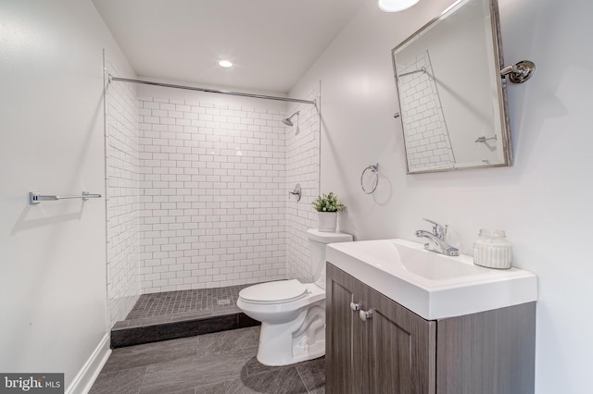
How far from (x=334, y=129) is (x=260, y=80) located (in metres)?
1.35

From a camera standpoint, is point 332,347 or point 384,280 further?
point 332,347

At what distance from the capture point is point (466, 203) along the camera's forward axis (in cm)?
117

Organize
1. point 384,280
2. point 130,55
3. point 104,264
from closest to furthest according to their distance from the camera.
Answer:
1. point 384,280
2. point 104,264
3. point 130,55

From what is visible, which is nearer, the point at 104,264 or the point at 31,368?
the point at 31,368

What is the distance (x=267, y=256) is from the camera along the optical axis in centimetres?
348

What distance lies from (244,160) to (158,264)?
5.23 ft

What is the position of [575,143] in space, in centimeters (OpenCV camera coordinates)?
(87, -17, 83)

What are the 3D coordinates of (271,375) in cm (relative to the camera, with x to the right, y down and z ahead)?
(-18, 127, 189)

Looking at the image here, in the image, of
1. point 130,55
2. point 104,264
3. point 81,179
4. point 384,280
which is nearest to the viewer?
point 384,280

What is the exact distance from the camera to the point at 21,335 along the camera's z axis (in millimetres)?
1142

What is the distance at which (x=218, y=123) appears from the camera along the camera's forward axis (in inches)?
129

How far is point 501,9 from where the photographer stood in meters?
1.02

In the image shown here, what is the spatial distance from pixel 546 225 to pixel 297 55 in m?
2.37

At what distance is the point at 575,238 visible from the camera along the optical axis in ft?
2.73

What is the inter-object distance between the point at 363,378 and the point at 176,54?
116 inches

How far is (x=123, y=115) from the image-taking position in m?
2.57

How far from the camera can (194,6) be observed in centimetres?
187

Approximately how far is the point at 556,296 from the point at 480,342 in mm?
307

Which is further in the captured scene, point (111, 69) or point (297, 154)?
point (297, 154)

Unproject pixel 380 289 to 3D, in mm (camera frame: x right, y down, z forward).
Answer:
(318, 353, 1005)

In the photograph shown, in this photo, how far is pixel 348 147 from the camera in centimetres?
209

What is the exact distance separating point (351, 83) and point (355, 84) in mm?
61
